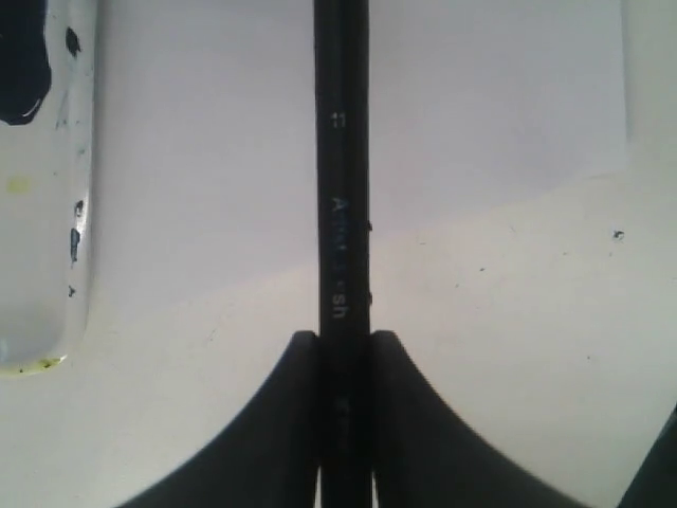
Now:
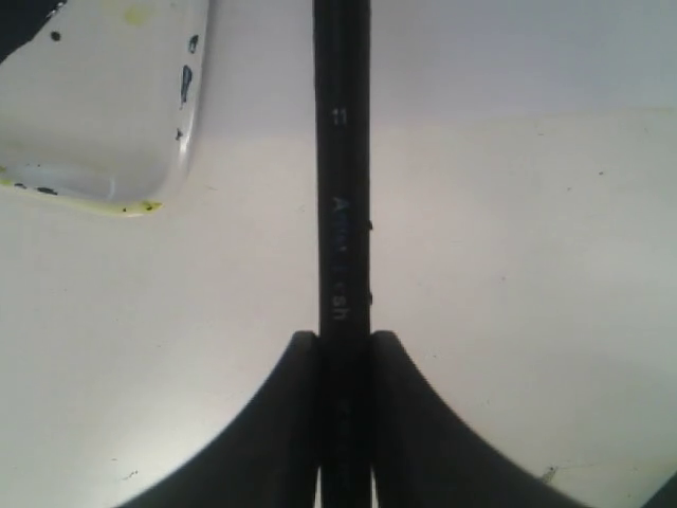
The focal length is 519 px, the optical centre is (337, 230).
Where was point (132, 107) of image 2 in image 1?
[20, 270]
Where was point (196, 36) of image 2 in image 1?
[81, 202]
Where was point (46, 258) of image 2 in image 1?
out of view
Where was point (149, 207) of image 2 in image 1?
[47, 365]
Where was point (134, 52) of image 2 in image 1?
[18, 219]
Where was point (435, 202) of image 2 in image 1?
hidden
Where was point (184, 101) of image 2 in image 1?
[75, 260]
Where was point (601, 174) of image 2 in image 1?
[480, 276]
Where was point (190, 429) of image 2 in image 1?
out of view
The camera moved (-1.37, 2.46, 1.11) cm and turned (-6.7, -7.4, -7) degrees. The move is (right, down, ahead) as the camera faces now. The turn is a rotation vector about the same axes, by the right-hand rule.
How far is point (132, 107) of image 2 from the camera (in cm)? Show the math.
Match in image 1: (20, 270)
Lens distortion: small
Corrected for the turn = (20, 270) rotated by (6.7, 7.4, 7) degrees = (106, 176)
Parallax in y = 176 - 107 = 69 px
Pixels from centre = 176 - 230 = -54 px
Depth = (focal length · move down - pixels from centre · move ahead) / parallax = (519 · 2.46 - (-54) · 1.11) / 69 = (1276.74 - (-59.94)) / 69 = 1336.68 / 69 = 19.4 cm
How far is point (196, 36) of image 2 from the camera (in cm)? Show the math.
Match in image 1: (81, 202)
Lens distortion: small
Corrected for the turn = (81, 202) rotated by (6.7, 7.4, 7) degrees = (165, 118)
Parallax in y = 118 - 36 = 82 px
Pixels from centre = 118 - 230 = -112 px
Depth = (focal length · move down - pixels from centre · move ahead) / parallax = (519 · 2.46 - (-112) · 1.11) / 82 = (1276.74 - (-124.32)) / 82 = 1401.06 / 82 = 17.1 cm
